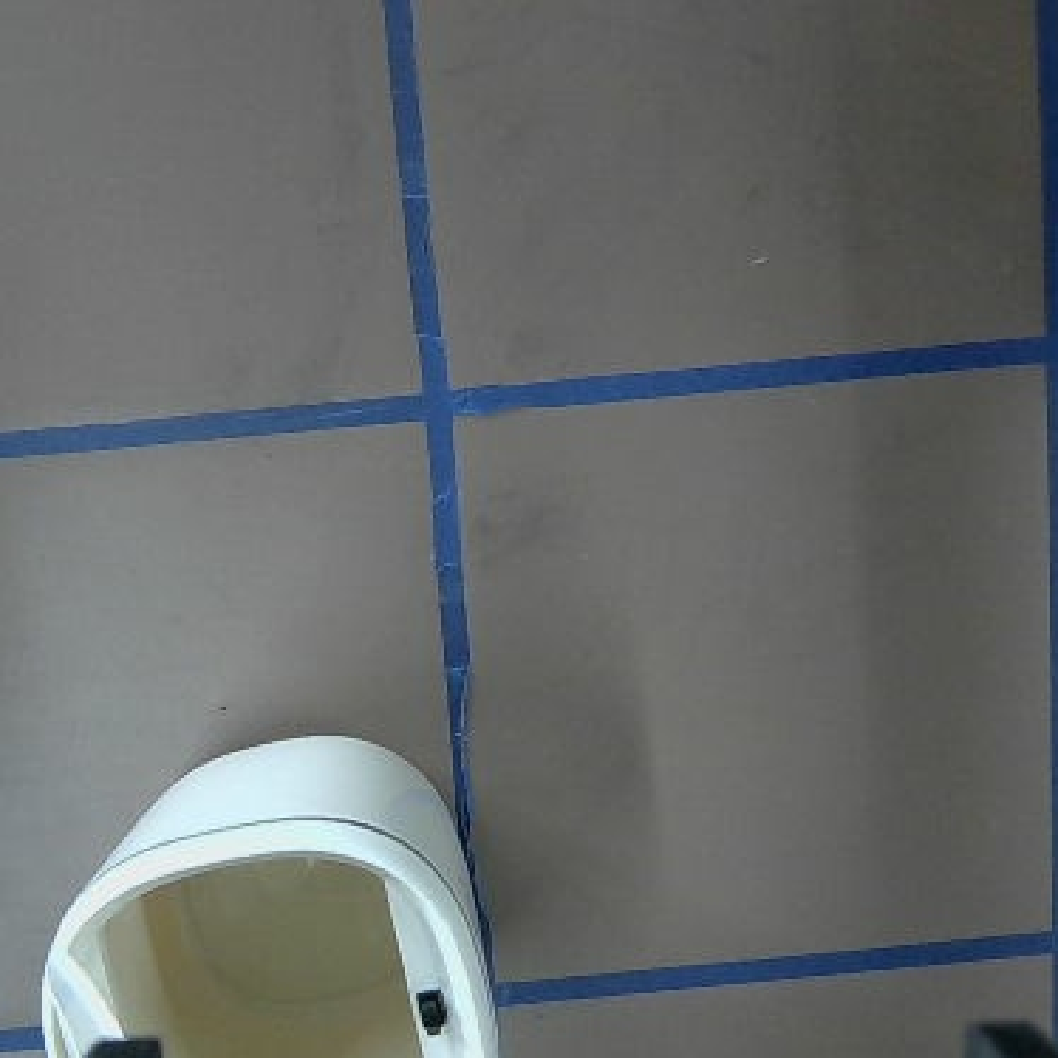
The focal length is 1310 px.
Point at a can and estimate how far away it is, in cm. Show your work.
Location: (284, 799)
Edge pixels: (42, 1041), (484, 959)
Size in the image = √((484 − 42)² + (1041 − 959)²) = 450 px
Real size ≈ 13.1 cm
Distance from the camera = focal length × real size ÷ size in the image = 1310 × 13.1 ÷ 450 = 38.1 cm
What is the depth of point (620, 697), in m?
0.513
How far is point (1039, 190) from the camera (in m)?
0.486
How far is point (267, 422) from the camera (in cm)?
49.2
